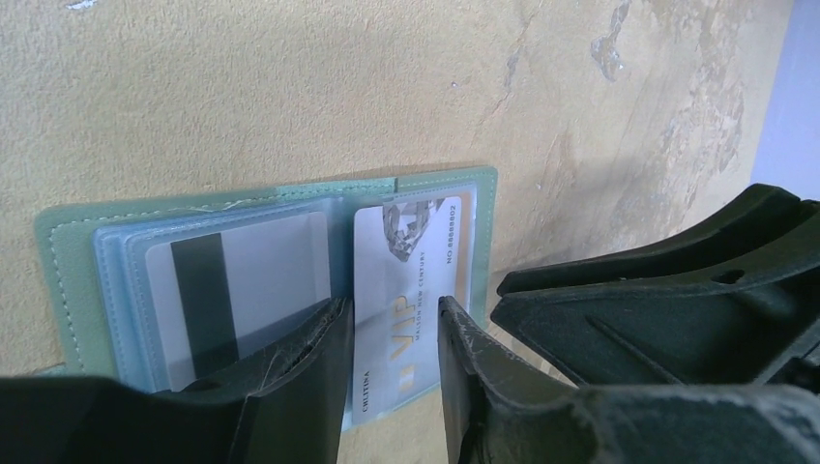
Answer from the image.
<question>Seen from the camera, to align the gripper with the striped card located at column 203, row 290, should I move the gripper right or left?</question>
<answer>Left.</answer>
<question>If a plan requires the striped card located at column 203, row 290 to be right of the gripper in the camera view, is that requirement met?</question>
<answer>No.</answer>
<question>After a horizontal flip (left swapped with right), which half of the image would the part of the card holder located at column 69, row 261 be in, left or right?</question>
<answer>Right.</answer>
